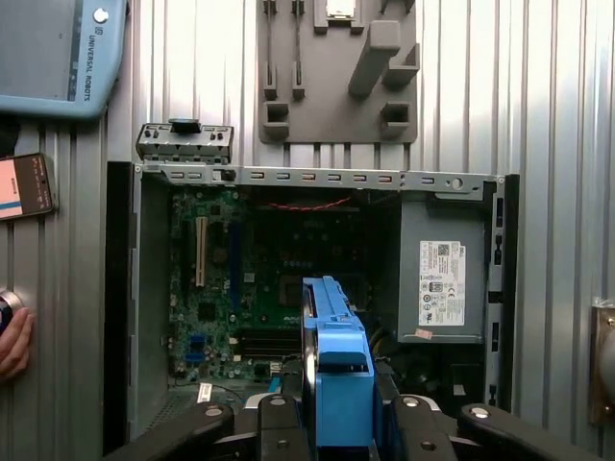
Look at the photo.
The 3D distance between the point at x=223, y=416 and the point at x=469, y=367 comes to thirty-one centimetres.
The 3D distance between the point at x=340, y=376 and the point at x=279, y=300 comes to thirty-five centimetres.
The 3D distance between the point at x=431, y=67 and the point at x=24, y=144 comes to fifty-four centimetres.
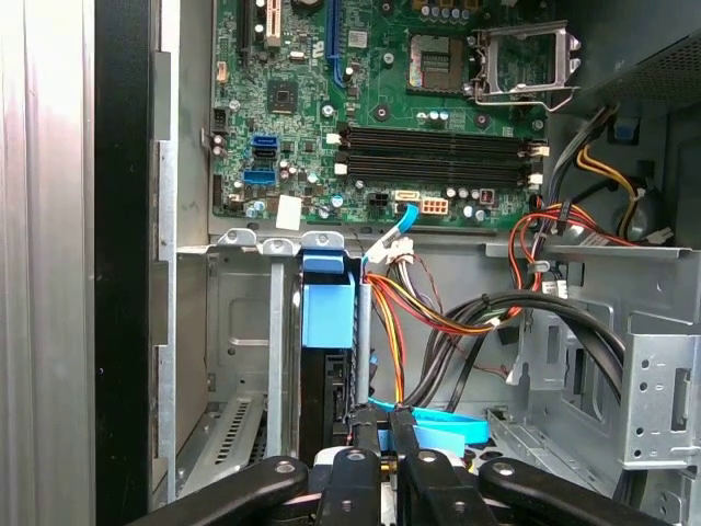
The 3D distance between the point at x=126, y=122 and the point at x=583, y=84 comes to twenty-nine centimetres.
The 3D distance between the point at x=108, y=23 and the point at x=618, y=125 comes to thirty-five centimetres.
The 3D distance between the point at x=438, y=352 and the point at x=426, y=242 comes to nine centimetres.
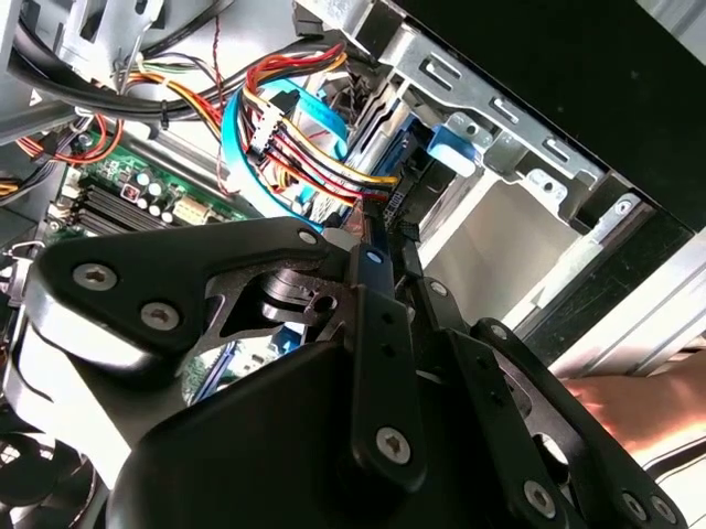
The 3D distance between the point at x=609, y=293 and the point at x=85, y=128 comes to thirty centimetres.
The 3D distance between the point at x=545, y=294 and the point at x=227, y=371 comes to thirty centimetres.
The 3D distance between the point at x=704, y=217 and the point at x=542, y=27 comes to nine centimetres.
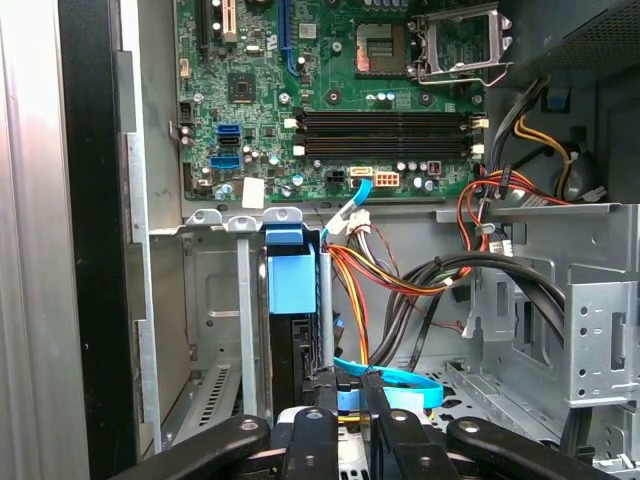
The 3D distance between the point at x=342, y=159 and the point at x=393, y=31 comes to eleven centimetres.
The 3D distance between the point at x=495, y=48 and the point at x=566, y=314 comes to twenty-one centimetres.
The 3D distance between the point at x=608, y=442 and the point at x=25, y=101 comes to forty-five centimetres.
